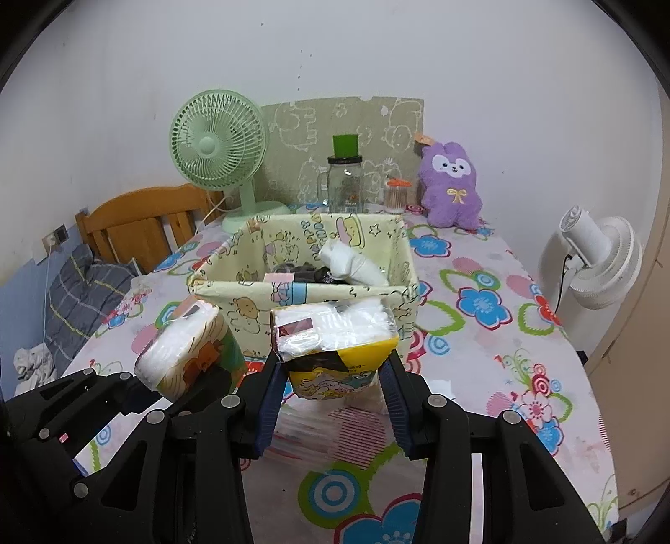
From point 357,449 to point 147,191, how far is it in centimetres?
93.4

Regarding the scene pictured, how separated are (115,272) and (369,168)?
3.252 feet

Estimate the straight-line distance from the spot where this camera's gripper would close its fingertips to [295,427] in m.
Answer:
0.109

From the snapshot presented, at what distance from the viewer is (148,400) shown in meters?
0.102

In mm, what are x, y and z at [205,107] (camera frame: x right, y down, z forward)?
(-235, -331, 347)

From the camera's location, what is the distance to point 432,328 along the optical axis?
0.275 m

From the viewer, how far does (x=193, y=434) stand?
0.204 ft

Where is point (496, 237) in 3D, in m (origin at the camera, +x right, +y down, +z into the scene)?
(0.346, -0.105, 0.460)

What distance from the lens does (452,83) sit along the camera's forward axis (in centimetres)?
42.3

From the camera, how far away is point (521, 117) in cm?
41.9

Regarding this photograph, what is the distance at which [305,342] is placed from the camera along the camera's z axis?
0.093 metres

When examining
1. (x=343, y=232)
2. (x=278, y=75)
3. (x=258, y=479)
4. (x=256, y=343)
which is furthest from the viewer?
(x=278, y=75)

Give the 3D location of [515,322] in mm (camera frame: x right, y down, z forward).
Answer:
(232, 45, 266)

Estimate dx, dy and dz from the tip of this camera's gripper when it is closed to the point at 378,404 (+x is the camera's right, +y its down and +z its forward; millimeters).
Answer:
(38, 66, 77)

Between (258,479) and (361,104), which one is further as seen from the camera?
(361,104)

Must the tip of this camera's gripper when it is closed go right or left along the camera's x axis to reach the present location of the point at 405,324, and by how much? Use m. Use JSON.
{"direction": "right", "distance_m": 0.056}

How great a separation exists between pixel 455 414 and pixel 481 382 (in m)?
0.185

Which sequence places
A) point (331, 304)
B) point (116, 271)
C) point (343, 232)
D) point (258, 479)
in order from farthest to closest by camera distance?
point (116, 271) > point (343, 232) > point (258, 479) > point (331, 304)

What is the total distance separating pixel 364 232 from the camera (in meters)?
0.309

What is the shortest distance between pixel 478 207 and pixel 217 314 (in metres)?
0.549

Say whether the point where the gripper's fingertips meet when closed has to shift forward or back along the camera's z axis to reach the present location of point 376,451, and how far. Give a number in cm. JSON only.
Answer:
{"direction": "forward", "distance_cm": 4.2}

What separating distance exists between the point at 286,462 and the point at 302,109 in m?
0.682

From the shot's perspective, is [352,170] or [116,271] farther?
[116,271]

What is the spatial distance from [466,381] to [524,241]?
643mm

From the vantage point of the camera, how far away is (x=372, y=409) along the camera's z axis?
0.202m

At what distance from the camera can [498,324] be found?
26.6 cm
